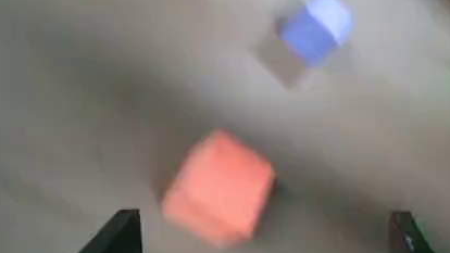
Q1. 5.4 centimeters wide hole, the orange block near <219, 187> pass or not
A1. No

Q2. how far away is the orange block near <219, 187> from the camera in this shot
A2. 13.3 inches, roughly.

